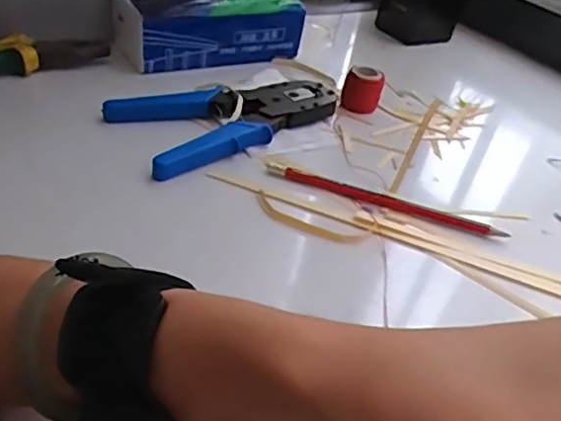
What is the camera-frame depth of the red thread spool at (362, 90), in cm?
52.5
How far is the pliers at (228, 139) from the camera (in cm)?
48.1
